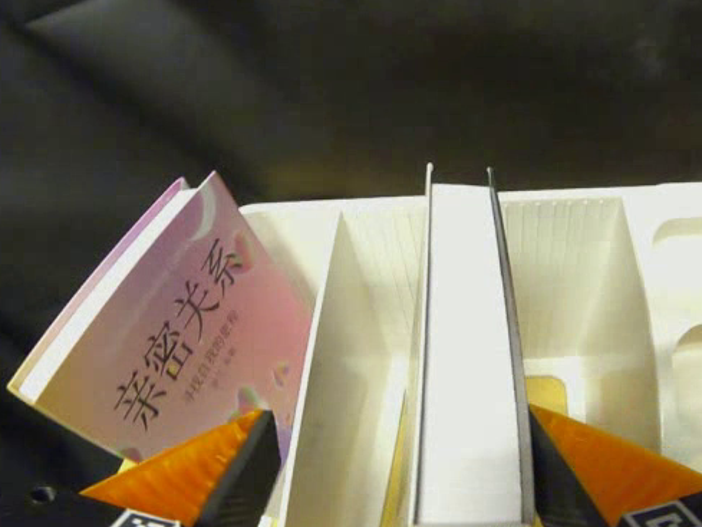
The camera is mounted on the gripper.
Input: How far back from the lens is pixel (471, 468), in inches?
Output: Roughly 3.9 in.
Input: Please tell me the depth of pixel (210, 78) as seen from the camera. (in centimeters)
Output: I'd estimate 33.6 cm.
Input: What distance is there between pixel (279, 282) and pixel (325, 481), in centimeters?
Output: That's roughly 13.5 cm.
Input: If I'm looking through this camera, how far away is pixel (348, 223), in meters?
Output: It's 0.278 m away.
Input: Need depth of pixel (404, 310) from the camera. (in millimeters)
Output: Approximately 332 mm.
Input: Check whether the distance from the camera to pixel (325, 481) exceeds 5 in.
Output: Yes.
